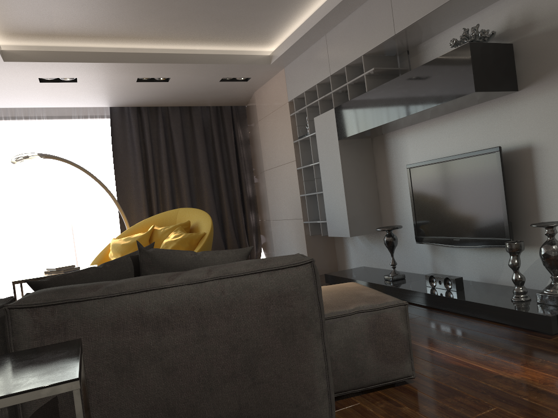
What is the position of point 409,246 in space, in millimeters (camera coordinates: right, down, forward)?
(1224, 351, 4576)

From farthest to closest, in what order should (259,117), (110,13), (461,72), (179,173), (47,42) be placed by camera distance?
(179,173)
(259,117)
(47,42)
(110,13)
(461,72)

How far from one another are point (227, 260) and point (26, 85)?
15.0 feet

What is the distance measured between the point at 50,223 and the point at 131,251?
2117mm

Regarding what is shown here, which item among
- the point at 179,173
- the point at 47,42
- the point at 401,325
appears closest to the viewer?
the point at 401,325

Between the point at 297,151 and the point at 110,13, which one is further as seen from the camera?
the point at 297,151

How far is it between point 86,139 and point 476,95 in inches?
229

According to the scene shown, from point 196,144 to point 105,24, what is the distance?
3.12 meters

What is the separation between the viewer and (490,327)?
2.91 m

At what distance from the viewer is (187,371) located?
1721 mm

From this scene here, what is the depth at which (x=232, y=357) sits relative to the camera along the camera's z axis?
1.75m

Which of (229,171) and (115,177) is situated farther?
(229,171)

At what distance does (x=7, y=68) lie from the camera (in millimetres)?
5009

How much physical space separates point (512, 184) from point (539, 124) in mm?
463

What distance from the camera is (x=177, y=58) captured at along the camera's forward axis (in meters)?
5.36

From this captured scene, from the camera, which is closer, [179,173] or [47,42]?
[47,42]

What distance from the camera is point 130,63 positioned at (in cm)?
521

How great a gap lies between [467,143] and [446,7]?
1.01 meters

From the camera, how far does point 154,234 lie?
229 inches

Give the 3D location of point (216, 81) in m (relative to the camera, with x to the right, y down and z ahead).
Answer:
(-0.76, -1.57, 6.21)

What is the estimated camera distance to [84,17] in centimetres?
443

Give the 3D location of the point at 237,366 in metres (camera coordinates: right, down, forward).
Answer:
(-0.14, 0.55, 1.75)

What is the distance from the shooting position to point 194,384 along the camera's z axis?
5.65ft
